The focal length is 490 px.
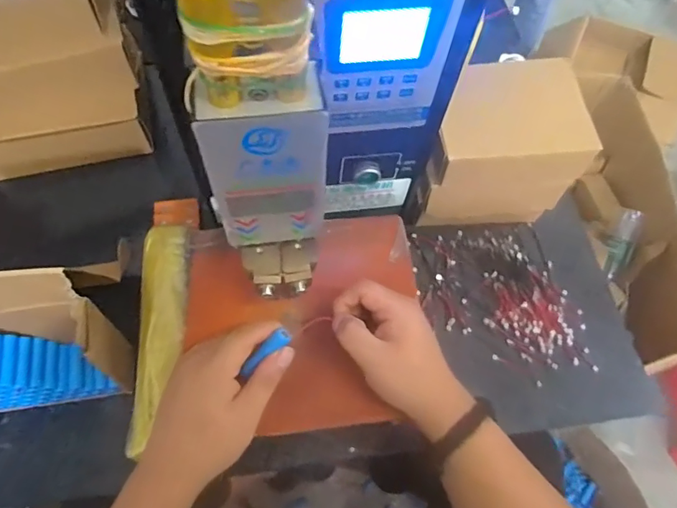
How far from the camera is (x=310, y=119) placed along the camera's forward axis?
0.257m

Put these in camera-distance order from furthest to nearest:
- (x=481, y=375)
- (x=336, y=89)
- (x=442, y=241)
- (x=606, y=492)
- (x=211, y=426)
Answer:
(x=606, y=492) > (x=442, y=241) > (x=481, y=375) > (x=336, y=89) > (x=211, y=426)

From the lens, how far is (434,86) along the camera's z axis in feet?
1.354

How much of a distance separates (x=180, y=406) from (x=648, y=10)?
218.9 centimetres

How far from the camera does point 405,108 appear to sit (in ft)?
1.421

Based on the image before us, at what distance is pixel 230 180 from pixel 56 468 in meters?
0.395

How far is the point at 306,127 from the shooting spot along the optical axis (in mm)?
260

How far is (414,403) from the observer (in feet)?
1.214

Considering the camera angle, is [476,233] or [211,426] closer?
[211,426]

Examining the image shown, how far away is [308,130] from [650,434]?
1.229m

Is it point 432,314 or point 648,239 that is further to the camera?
point 648,239

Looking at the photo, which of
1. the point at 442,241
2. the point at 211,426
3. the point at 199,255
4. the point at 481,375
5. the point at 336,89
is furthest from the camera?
the point at 442,241

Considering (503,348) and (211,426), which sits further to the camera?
(503,348)

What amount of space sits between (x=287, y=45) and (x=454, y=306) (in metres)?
0.427

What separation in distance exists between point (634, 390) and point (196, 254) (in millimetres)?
494

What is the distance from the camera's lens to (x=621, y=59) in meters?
1.554

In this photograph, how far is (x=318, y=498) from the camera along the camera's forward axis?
108.7 centimetres

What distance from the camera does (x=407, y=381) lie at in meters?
0.368

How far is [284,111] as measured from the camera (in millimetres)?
254

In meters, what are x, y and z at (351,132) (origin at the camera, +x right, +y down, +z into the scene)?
(0.011, -0.112, 0.452)

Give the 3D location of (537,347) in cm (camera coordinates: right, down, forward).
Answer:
(22.8, 10.6, 56.7)

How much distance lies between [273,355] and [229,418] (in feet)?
0.181

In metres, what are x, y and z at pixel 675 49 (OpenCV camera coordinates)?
(0.958, -0.582, 1.417)
